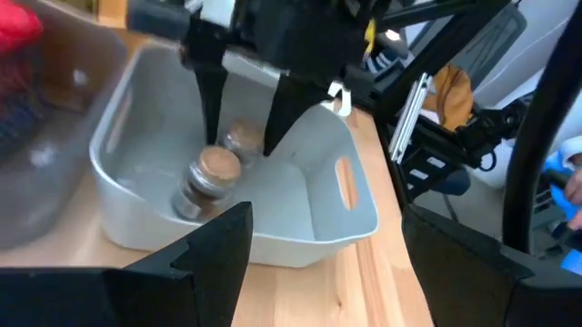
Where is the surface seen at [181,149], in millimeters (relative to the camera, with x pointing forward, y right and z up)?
(266, -102, 15)

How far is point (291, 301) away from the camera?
0.234 m

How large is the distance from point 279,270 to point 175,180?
0.377 feet

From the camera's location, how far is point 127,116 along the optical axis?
0.698 feet

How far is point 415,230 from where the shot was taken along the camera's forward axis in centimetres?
9.5

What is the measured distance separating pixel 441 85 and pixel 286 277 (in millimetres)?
1387

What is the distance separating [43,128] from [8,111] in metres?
0.036

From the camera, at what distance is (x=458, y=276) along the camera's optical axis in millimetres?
73

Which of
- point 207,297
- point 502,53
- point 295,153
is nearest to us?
point 207,297

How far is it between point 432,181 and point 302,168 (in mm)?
451

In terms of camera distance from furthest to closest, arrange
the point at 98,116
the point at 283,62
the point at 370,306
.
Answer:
the point at 370,306 → the point at 98,116 → the point at 283,62

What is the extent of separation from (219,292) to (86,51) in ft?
0.721

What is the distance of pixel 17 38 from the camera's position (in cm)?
16.0

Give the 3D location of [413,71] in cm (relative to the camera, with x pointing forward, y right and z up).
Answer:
(48.3, 19.7, 15.7)

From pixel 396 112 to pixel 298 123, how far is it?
12.04 inches

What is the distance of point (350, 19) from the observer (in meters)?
0.153

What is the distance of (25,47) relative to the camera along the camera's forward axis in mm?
168

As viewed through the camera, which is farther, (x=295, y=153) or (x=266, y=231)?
(x=295, y=153)

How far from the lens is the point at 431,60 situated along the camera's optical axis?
1.516ft

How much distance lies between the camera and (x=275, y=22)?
0.484ft

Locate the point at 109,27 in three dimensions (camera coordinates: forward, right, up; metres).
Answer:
(0.200, -0.126, 0.095)

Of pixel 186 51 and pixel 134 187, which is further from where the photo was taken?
pixel 134 187

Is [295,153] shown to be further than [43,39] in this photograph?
Yes
